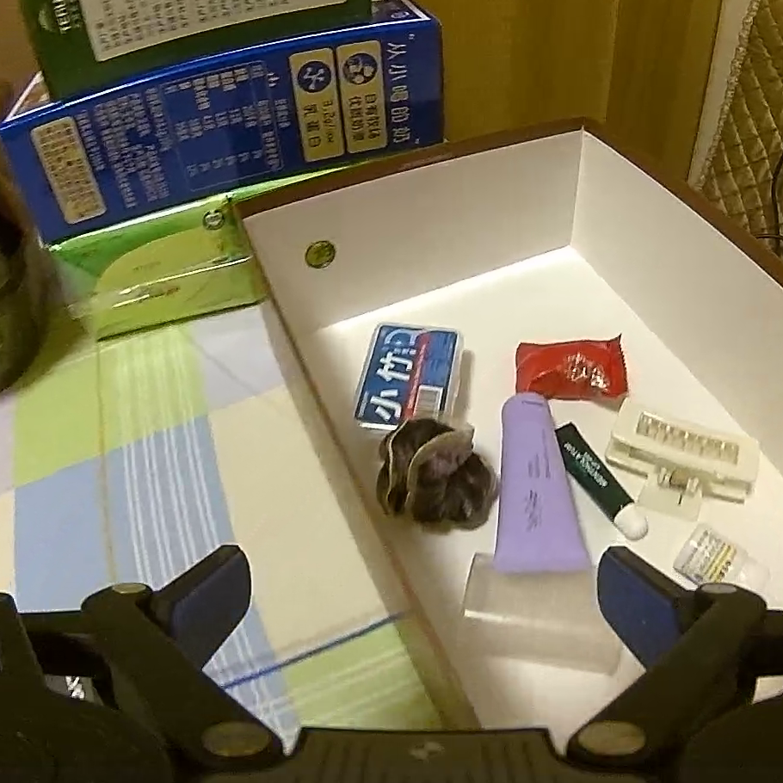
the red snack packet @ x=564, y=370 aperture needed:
3 cm.
